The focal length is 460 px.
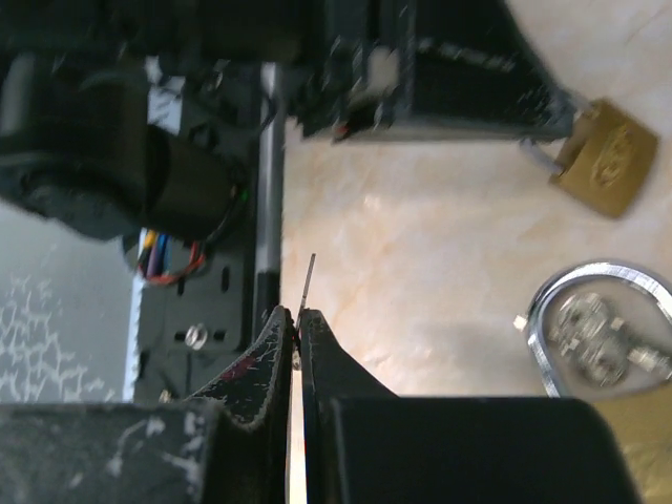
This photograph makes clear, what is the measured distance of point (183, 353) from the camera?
291 millimetres

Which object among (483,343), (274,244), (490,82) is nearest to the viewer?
(490,82)

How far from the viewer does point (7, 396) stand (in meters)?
0.393

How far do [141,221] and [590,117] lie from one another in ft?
0.672

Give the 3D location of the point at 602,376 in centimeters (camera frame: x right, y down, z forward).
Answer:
(10.2, 4.8, 17.7)

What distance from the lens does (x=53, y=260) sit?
0.399 meters

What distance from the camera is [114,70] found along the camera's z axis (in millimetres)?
180

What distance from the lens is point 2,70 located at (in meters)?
0.175

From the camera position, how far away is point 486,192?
0.219 metres

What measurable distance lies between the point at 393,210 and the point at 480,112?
0.099 meters

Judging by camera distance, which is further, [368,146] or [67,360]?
[67,360]

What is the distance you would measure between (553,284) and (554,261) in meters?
0.014

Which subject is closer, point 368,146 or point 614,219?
point 614,219

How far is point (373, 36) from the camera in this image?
0.403 feet

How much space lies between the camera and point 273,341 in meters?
0.109

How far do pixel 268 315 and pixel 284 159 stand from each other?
10.0 centimetres

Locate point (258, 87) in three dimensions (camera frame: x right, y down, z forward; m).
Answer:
(-0.052, -0.111, 0.305)
